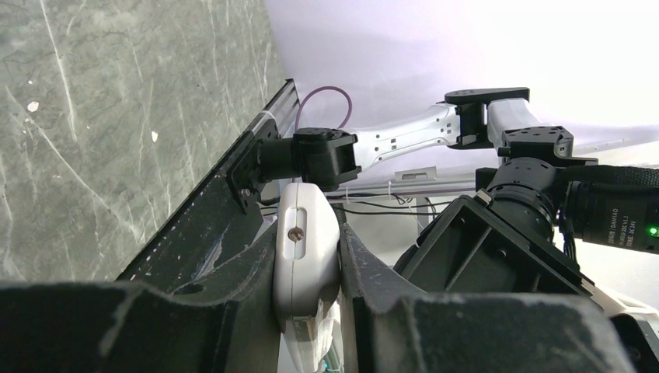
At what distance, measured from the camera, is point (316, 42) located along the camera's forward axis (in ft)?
2.238

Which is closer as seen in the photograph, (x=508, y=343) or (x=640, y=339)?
(x=508, y=343)

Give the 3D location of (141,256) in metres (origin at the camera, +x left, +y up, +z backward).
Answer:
(0.166, -0.060, -0.295)

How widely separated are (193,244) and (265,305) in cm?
29.8

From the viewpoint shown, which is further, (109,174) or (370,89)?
(370,89)

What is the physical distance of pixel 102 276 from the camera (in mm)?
251

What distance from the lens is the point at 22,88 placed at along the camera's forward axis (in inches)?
8.21

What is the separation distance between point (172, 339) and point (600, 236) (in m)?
0.292

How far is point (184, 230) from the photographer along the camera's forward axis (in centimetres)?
34.7

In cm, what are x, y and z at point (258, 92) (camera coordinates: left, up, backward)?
(11.8, 16.1, -56.2)

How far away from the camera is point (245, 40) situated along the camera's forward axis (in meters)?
0.530

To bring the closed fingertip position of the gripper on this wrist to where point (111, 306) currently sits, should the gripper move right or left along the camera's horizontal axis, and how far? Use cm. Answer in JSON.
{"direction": "left", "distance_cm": 1.6}

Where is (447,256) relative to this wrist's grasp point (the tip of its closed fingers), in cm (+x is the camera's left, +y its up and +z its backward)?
(-7.4, -2.1, -4.4)

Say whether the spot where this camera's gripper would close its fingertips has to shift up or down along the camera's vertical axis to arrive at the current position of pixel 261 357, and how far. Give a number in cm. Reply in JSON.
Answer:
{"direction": "down", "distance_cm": 2.7}

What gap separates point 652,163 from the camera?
81.9cm

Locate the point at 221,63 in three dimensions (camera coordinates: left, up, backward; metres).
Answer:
(0.145, 0.169, -0.451)

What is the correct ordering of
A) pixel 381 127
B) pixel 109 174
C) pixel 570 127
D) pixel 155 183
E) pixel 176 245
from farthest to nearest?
pixel 570 127 > pixel 381 127 > pixel 176 245 > pixel 155 183 > pixel 109 174

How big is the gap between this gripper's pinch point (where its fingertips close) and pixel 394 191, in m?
0.709

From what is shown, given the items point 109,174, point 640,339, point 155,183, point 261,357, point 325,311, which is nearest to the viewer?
point 261,357

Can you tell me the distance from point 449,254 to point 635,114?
0.862 metres

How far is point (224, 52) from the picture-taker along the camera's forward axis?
1.519 feet

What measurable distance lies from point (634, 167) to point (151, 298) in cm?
32.1

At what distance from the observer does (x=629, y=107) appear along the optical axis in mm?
741

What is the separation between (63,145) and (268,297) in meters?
0.222

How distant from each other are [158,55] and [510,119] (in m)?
0.417

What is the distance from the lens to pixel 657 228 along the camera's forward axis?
21.9 centimetres
